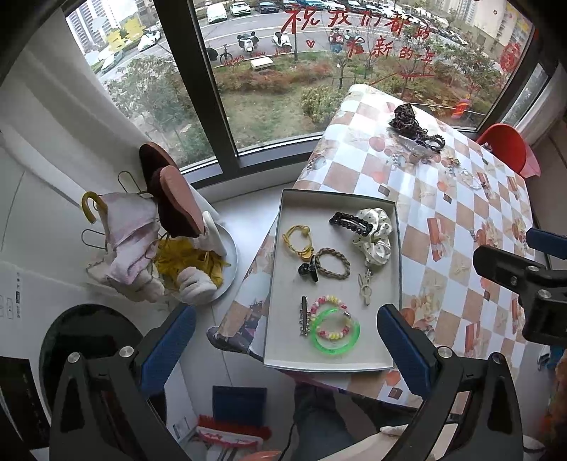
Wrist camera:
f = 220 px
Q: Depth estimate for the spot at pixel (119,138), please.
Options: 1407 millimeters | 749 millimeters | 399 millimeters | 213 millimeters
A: 399 millimeters
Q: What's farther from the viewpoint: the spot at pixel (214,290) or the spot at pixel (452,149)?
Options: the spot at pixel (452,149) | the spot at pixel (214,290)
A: the spot at pixel (214,290)
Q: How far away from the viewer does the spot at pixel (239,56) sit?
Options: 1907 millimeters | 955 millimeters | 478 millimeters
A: 478 millimeters
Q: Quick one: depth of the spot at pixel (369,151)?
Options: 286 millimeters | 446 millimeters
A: 446 millimeters
